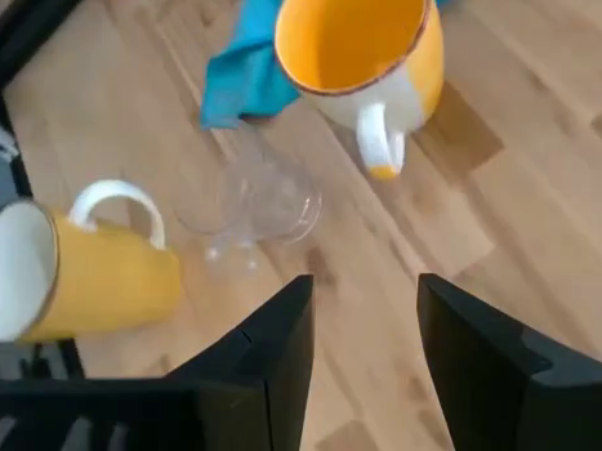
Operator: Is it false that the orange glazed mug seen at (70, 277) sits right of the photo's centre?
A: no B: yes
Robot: B: yes
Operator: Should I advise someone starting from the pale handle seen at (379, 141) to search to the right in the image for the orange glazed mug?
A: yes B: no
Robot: B: no
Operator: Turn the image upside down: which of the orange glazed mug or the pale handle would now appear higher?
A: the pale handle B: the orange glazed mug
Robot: B: the orange glazed mug
